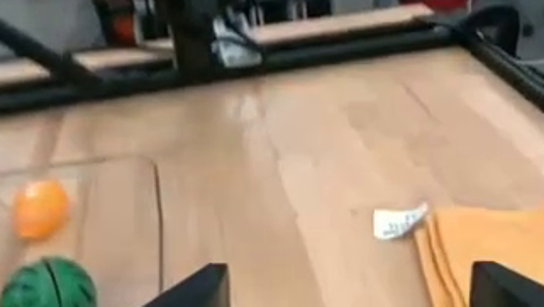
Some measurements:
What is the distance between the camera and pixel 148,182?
about 55.6 centimetres
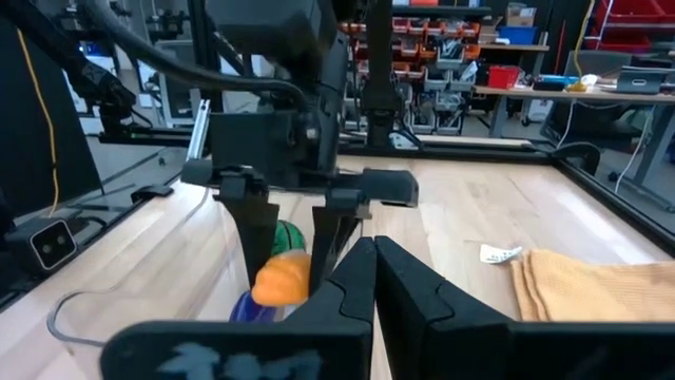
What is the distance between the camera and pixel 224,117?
about 20.3 centimetres
